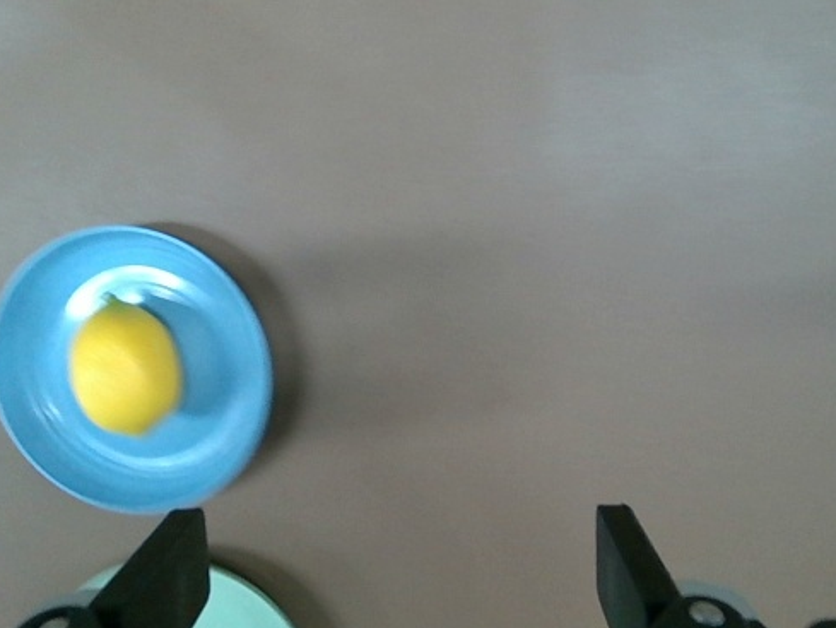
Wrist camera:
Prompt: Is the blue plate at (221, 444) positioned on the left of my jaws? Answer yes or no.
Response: yes

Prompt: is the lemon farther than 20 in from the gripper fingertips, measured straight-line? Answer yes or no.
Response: no

